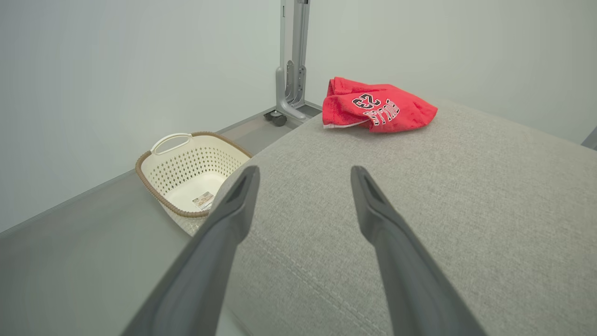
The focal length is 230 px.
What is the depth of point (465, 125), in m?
0.38
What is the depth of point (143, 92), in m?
0.61
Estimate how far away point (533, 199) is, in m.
0.24
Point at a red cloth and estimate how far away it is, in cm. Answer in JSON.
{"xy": [380, 108], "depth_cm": 32.2}
